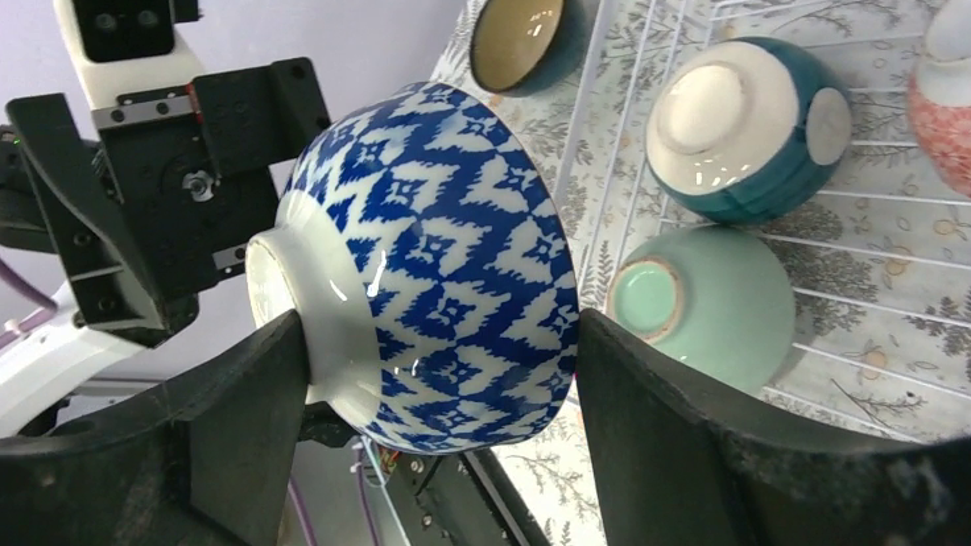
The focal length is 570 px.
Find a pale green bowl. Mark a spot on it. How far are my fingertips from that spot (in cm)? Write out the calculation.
Where the fingertips would meet: at (443, 316), depth ≈ 14.9 cm
Pale green bowl: at (698, 306), depth ≈ 31.8 cm
Ahead = object depth − fingertip depth = 31.8 − 14.9 = 16.9 cm
Right of the fingertips ≈ 14.2 cm
Down from the fingertips ≈ 1.5 cm
Total distance = √(ahead² + right² + down²) = √(16.9² + 14.2² + 1.5²) = 22.1 cm
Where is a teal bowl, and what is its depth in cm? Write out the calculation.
Position in the image: (746, 128)
Opposite edges: (683, 67), (811, 195)
Apparent size = √((811 − 683)² + (195 − 67)²) = 181 px
Actual size ≈ 10.5 cm
Distance from the camera = focal length × actual size / apparent size = 570 × 10.5 / 181 = 33.1 cm
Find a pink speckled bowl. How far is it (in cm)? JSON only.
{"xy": [962, 108], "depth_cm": 22.8}
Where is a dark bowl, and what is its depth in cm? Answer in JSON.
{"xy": [528, 30], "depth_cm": 54.8}
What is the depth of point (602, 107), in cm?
50.8
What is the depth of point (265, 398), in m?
0.10
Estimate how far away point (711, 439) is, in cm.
6.7
